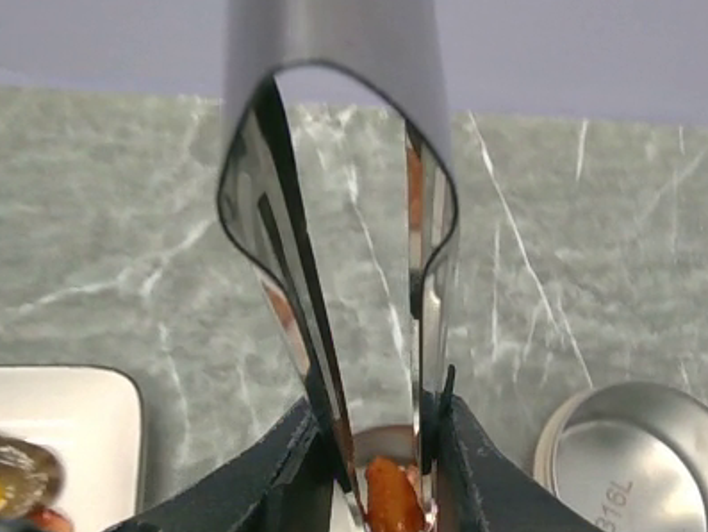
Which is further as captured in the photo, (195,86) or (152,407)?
(195,86)

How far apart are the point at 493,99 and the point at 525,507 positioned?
467mm

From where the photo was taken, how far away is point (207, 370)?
0.38 meters

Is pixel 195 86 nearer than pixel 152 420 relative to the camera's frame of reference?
No

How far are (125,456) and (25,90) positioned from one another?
0.28 metres

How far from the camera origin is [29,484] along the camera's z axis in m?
0.33

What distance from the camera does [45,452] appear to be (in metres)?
0.34

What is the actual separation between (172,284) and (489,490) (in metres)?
0.35

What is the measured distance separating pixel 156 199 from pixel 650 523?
0.34 metres

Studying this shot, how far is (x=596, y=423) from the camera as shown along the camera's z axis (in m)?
0.38

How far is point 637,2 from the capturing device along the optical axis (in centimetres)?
45.8

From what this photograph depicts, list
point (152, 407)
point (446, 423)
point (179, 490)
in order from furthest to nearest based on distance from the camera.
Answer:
1. point (152, 407)
2. point (179, 490)
3. point (446, 423)

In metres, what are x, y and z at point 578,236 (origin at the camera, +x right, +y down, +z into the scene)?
(0.152, -0.020, 0.465)

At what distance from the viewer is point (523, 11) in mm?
461

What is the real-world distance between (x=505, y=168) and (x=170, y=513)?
1.442 ft

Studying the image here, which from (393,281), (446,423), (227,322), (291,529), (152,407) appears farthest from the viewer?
(393,281)

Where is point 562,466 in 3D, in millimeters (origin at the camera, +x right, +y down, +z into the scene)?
(112, 108, 360)

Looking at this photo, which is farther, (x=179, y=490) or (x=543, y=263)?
(x=543, y=263)

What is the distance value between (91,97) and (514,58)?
28.7cm

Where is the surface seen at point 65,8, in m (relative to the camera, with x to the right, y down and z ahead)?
(-0.173, -0.155, 0.450)

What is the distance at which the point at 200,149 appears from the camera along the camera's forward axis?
1.548 ft

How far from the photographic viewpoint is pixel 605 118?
533 millimetres

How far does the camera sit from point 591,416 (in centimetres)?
36.7
